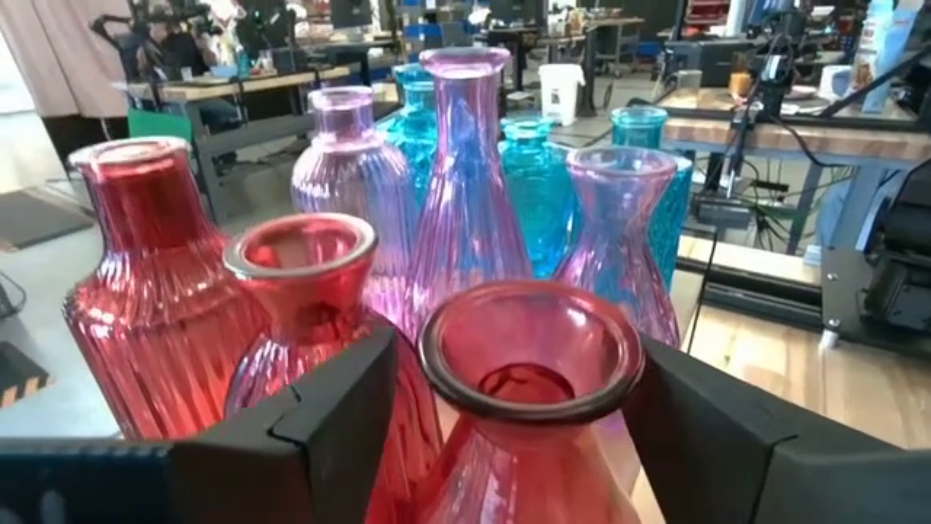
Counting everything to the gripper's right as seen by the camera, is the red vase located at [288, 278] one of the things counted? no
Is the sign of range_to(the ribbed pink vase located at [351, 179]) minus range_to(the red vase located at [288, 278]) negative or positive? positive
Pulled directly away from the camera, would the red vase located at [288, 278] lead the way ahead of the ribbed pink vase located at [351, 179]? no
